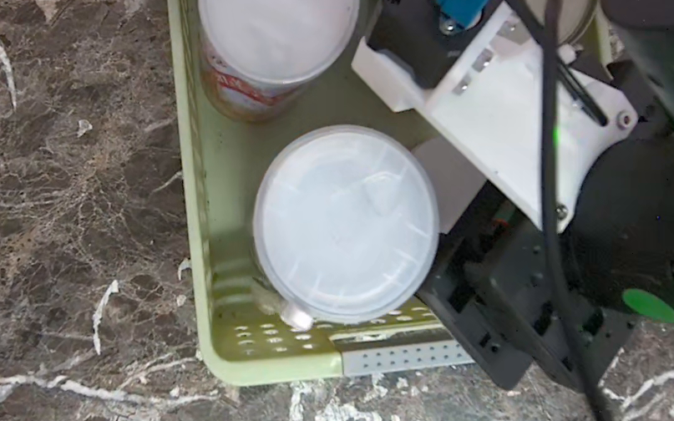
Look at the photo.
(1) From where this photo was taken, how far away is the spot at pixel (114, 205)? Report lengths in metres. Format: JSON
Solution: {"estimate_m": 0.321}
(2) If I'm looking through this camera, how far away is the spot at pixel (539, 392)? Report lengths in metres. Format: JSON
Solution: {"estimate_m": 0.382}
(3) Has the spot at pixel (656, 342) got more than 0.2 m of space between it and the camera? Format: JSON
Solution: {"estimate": true}
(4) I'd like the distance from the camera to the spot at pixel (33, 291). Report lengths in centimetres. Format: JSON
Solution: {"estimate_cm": 30.9}
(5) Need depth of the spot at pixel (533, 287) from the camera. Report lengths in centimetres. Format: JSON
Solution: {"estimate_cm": 21.4}
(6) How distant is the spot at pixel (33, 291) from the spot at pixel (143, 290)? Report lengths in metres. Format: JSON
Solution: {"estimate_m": 0.066}
